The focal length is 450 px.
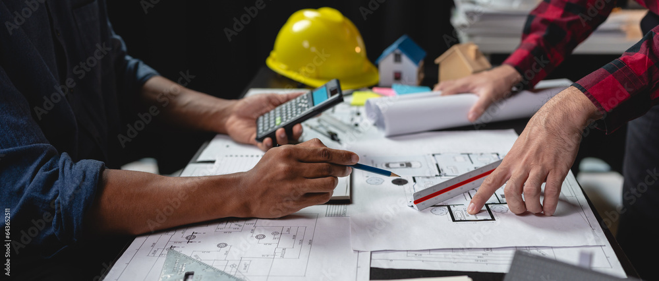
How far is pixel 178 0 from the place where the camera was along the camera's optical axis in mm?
1966

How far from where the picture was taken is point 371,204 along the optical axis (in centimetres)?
78

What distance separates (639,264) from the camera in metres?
1.17

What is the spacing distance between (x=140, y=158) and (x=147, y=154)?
0.05m

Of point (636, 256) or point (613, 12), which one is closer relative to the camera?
point (636, 256)

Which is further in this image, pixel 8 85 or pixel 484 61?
pixel 484 61

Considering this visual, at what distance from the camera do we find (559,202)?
0.75 m

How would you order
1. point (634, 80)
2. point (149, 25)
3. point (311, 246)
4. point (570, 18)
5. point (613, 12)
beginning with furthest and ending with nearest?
point (149, 25)
point (613, 12)
point (570, 18)
point (634, 80)
point (311, 246)

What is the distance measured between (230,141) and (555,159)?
2.29ft

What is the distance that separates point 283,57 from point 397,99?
525 mm

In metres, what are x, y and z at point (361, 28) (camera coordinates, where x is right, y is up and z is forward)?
(0.15, 0.53, 2.12)

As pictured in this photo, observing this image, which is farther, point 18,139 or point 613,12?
point 613,12

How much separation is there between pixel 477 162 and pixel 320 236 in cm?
40

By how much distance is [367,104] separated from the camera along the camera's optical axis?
1141 mm

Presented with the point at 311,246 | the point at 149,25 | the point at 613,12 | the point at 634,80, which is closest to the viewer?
the point at 311,246

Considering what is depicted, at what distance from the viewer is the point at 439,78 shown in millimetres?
1424

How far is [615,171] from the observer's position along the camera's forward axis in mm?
2174

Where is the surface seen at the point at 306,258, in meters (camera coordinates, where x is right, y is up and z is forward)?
(-0.03, -0.17, 0.64)

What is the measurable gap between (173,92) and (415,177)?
0.69 m

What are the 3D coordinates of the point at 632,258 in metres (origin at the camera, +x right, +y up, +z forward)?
(0.80, -0.31, 1.19)

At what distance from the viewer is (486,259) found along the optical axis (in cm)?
62

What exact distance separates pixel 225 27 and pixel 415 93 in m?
1.22

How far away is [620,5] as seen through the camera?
1.87 metres
